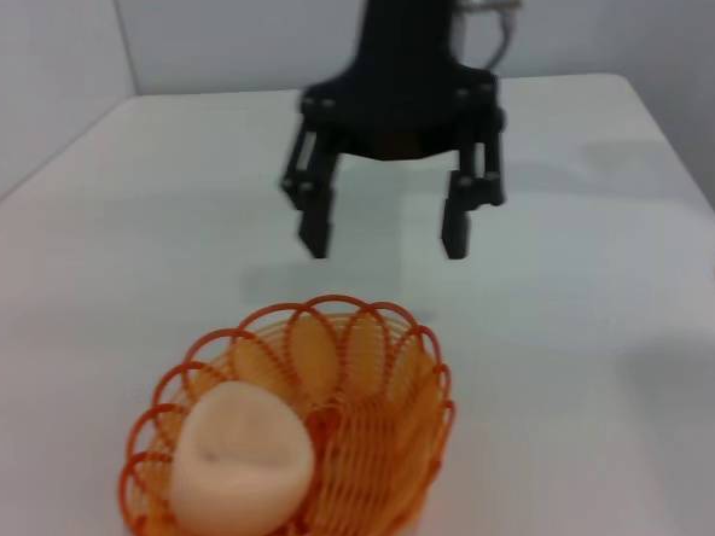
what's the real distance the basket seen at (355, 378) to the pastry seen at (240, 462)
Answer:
It comes to 103 millimeters.
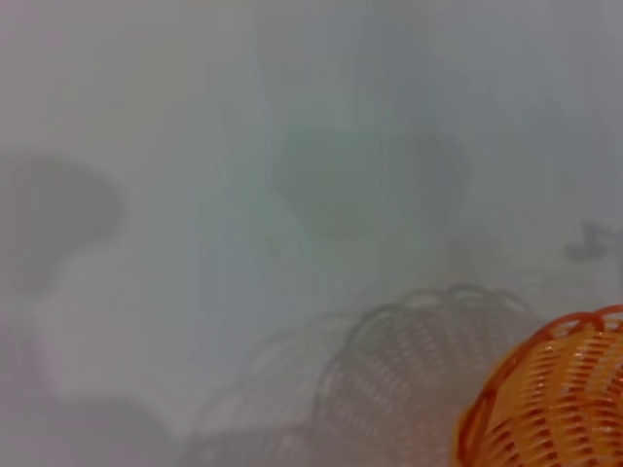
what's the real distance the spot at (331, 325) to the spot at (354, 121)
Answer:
It comes to 101 millimeters.
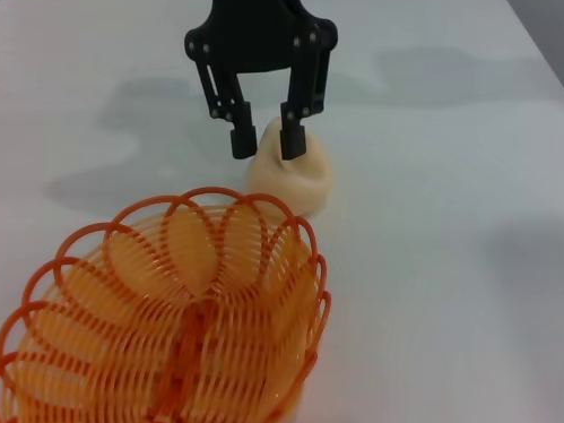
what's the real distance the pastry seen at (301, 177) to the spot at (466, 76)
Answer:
It comes to 242 millimeters.
